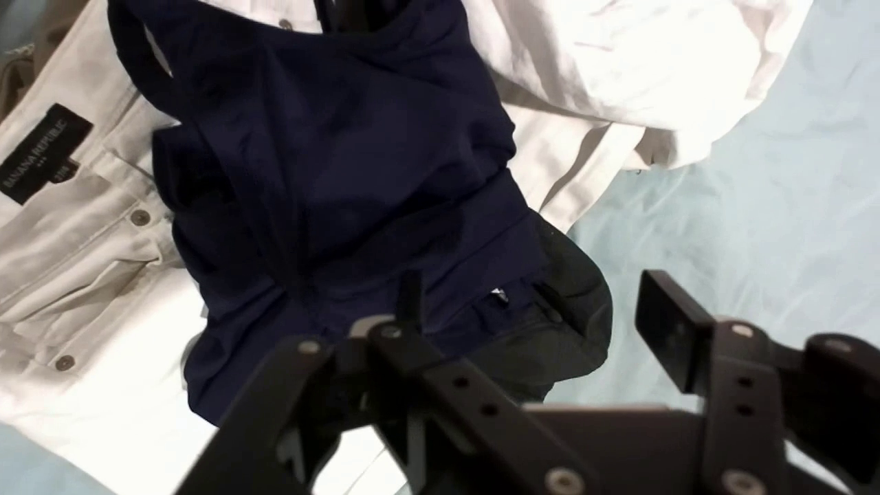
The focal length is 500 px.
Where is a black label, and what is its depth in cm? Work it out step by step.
Position in the image: (45, 155)
Edges: (12, 198), (82, 118)
Apparent size = √((82 − 12)² + (198 − 118)²) = 106 px
Actual size ≈ 5.5 cm
Distance from the camera = focal length × actual size ÷ apparent size = 500 × 5.5 ÷ 106 = 25.9 cm
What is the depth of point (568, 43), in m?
0.294
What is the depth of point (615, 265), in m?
0.475
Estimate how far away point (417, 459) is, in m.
0.104
